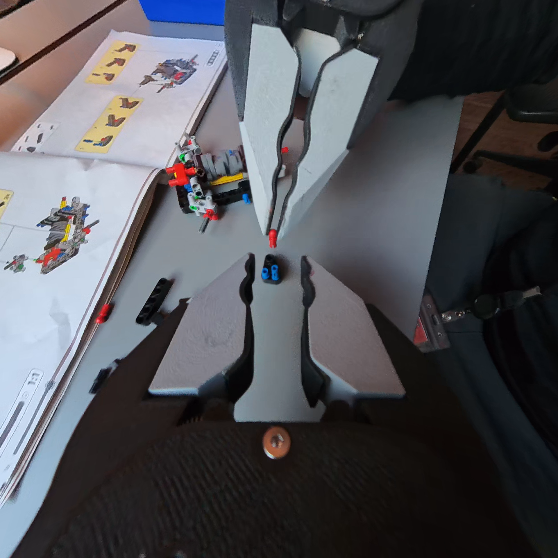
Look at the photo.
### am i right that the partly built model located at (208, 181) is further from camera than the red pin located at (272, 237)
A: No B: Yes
B: Yes

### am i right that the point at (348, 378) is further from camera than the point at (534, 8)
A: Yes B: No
B: No

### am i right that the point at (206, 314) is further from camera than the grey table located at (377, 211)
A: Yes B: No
B: No

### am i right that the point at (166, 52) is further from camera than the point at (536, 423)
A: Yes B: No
A: Yes

